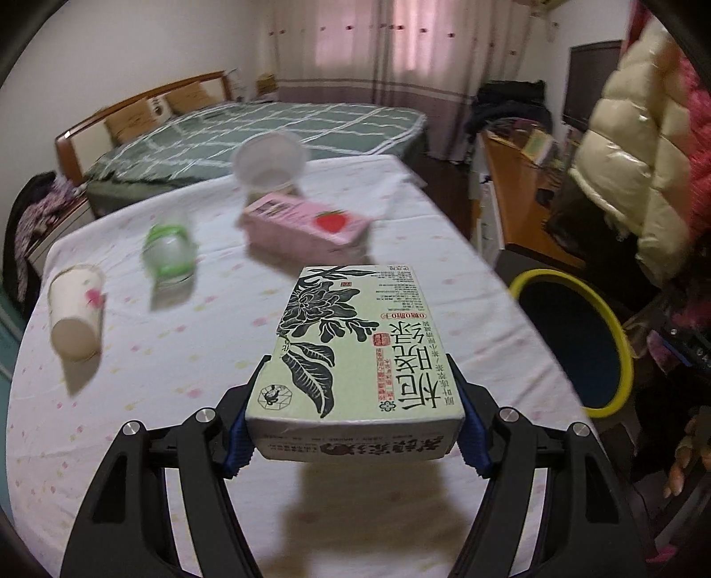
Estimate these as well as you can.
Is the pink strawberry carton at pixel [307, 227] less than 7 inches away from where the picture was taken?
No
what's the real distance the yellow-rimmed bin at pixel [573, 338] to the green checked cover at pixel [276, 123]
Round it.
I'd say 70 inches.
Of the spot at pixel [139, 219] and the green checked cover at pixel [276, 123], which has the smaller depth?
The spot at pixel [139, 219] is the nearer one.
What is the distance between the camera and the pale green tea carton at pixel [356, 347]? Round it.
It's about 4 inches away.
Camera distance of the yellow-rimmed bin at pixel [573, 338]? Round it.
Its depth is about 14 inches.
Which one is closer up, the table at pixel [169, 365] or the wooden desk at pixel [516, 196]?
The nearer one is the table.
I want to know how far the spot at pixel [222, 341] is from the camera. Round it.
It's 8 inches away.
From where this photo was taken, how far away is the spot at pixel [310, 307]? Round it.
Approximately 5 inches.
